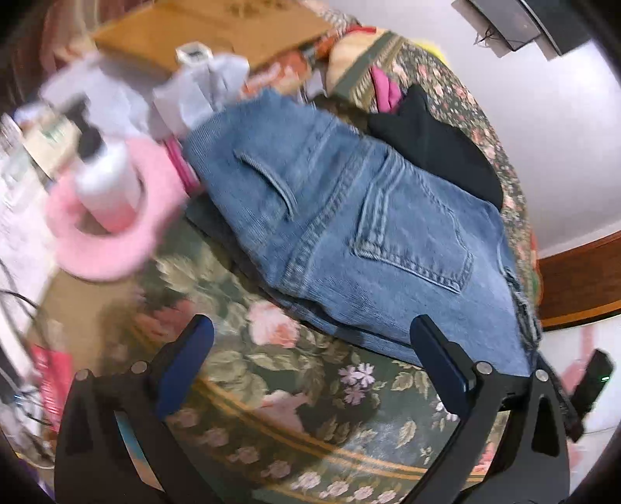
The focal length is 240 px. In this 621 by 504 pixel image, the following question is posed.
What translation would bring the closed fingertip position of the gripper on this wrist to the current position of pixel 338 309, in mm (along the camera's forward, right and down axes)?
(14, 17, 1)

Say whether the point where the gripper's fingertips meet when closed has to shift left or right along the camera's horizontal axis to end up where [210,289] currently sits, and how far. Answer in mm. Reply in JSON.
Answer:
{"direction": "left", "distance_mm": 60}

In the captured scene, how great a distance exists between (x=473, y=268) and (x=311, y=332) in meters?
0.18

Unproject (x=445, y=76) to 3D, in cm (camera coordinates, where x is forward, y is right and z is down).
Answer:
(49.8, 41.1, -53.7)

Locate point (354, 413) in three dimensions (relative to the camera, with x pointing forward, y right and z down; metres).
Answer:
(0.114, 0.025, 0.094)

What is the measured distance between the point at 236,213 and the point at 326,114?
0.15 m

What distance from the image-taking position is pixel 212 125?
0.411 feet

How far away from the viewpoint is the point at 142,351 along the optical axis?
3.96 inches

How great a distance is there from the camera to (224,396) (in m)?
0.10

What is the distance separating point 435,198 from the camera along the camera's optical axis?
230 mm

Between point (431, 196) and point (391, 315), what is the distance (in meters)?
0.15

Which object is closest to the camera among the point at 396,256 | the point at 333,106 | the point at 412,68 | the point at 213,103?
the point at 396,256

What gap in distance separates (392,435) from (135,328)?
166 millimetres

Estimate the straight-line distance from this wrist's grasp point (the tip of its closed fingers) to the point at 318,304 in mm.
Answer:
16

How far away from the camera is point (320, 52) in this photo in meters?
0.52

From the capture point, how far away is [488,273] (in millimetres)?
216

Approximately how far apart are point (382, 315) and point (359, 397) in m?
0.06

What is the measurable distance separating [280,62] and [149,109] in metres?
0.25

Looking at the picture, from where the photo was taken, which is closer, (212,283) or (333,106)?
(212,283)

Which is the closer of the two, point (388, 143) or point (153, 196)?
point (153, 196)

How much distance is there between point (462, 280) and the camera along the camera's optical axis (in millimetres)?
190

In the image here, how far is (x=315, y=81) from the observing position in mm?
356

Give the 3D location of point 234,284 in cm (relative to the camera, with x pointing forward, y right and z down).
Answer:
(14.1, -4.7, 2.0)

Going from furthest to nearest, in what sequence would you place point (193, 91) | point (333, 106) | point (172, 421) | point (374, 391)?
1. point (333, 106)
2. point (193, 91)
3. point (374, 391)
4. point (172, 421)

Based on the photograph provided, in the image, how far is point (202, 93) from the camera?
0.698 ft

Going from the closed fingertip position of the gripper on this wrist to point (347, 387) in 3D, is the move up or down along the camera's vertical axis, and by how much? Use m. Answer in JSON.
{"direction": "down", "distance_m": 0.046}

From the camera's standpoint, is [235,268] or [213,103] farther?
[213,103]
